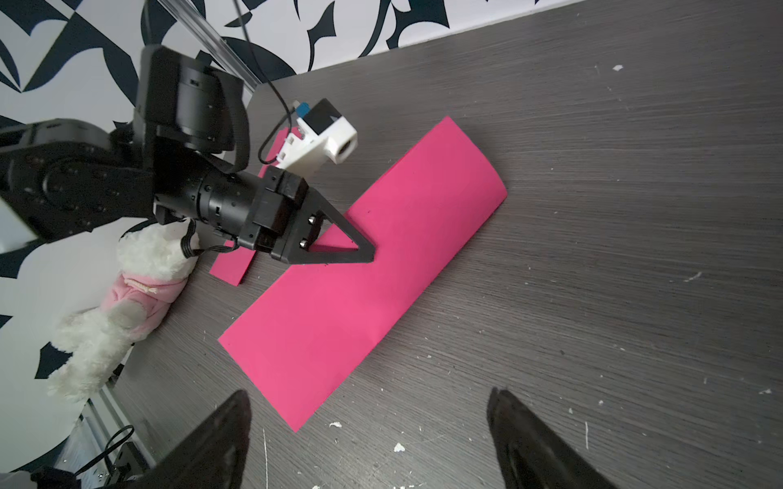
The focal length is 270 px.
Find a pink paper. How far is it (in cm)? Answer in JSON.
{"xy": [319, 320], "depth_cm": 24.6}
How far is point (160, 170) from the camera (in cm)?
22.4
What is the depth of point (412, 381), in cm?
27.7
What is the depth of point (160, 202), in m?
0.236
